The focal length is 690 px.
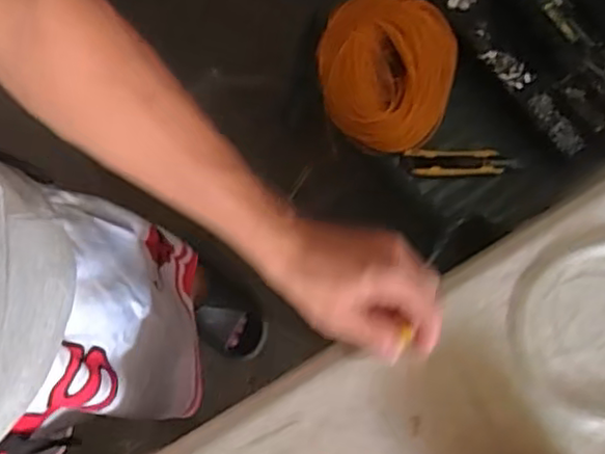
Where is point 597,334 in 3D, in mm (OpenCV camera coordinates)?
(224, 81, 556)

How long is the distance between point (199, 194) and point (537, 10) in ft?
2.366

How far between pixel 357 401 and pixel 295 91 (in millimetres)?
923

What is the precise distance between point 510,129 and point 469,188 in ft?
0.317

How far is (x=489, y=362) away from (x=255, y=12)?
1.359 meters

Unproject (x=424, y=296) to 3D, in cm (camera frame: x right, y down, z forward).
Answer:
(8.0, 4.6, 46.7)

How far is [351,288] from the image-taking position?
17.85 inches

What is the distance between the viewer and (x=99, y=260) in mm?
481

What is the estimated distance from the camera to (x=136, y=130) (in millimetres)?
387

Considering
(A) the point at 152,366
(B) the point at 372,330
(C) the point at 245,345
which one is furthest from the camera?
(C) the point at 245,345

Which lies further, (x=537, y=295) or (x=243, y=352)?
(x=243, y=352)

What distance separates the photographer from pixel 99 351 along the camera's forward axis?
1.691ft

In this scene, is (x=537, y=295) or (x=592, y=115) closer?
(x=537, y=295)

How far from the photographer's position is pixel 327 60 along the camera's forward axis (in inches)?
35.70

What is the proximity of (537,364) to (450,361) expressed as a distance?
0.216 feet

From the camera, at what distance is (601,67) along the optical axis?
0.968m

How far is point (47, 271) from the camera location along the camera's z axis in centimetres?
40.8

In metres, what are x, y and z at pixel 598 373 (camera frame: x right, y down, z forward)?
(0.222, 0.110, 0.550)

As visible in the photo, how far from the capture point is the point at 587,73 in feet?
3.175

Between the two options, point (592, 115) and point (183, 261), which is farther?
point (592, 115)

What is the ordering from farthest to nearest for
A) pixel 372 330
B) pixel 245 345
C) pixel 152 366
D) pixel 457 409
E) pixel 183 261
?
pixel 245 345
pixel 183 261
pixel 152 366
pixel 457 409
pixel 372 330

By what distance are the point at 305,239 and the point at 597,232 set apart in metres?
0.261

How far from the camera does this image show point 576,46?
96.6 cm
